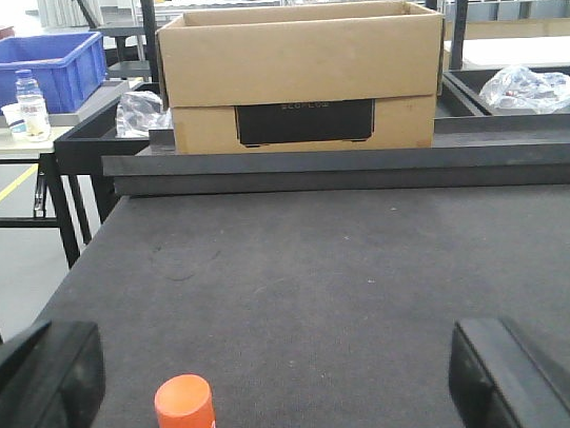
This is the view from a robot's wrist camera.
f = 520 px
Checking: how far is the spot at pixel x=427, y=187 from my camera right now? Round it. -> 92 cm.
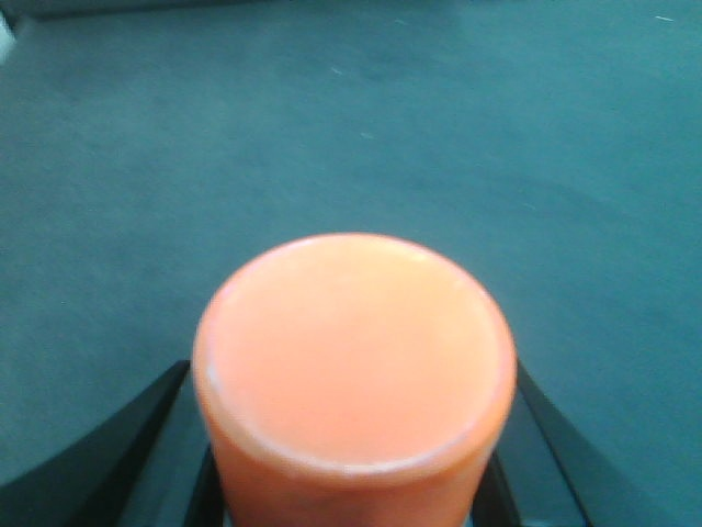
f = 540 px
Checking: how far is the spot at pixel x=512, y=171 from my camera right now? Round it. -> 50 cm.
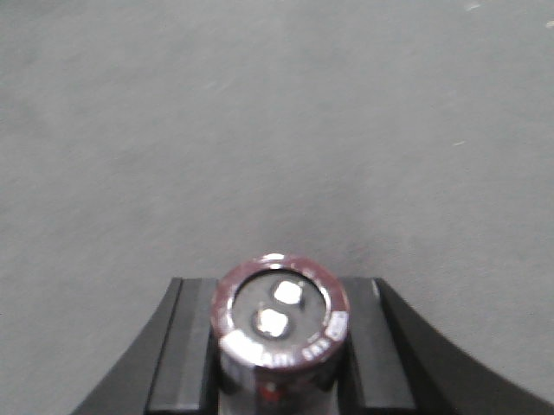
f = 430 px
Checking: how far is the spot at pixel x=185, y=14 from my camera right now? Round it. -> 57 cm.
